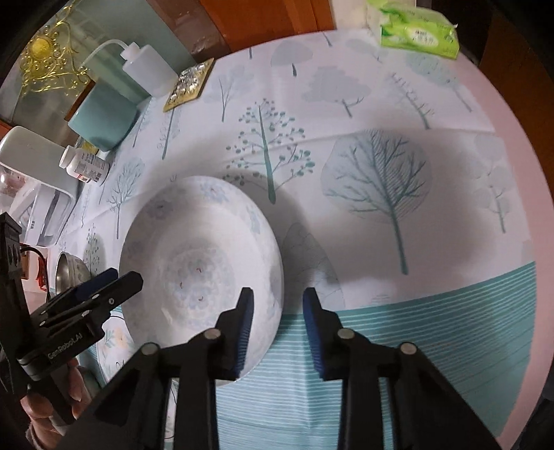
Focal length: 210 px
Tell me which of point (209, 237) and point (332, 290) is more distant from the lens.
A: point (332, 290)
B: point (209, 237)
B
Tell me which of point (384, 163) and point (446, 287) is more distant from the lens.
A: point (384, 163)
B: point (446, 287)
A
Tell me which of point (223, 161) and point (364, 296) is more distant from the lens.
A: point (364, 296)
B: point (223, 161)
B
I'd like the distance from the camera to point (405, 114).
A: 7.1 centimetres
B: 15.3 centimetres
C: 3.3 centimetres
B
